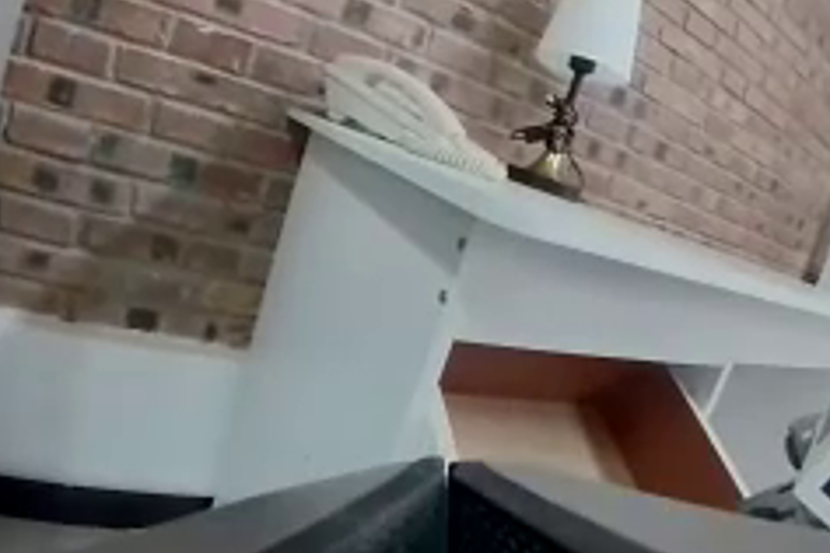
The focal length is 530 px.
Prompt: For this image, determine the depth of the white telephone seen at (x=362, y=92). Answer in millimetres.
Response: Close to 620 mm.

